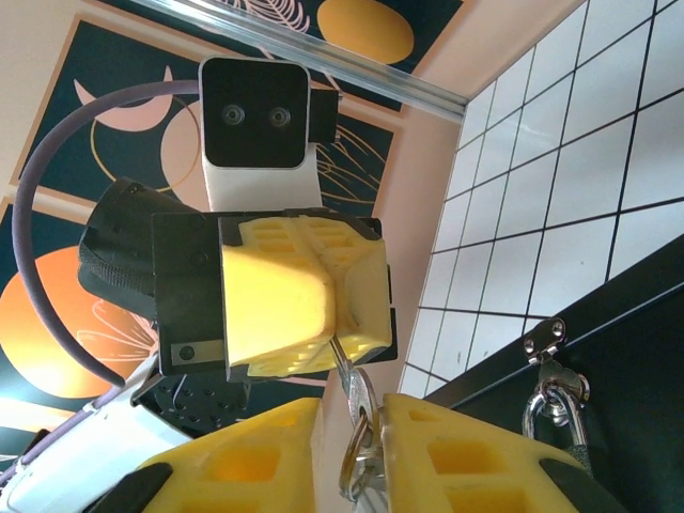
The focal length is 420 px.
**How far from the camera would you say the hasp near <545, 337> is?**
About 0.157 m

**The hasp near <545, 337>: left or right of the hand?**
Right

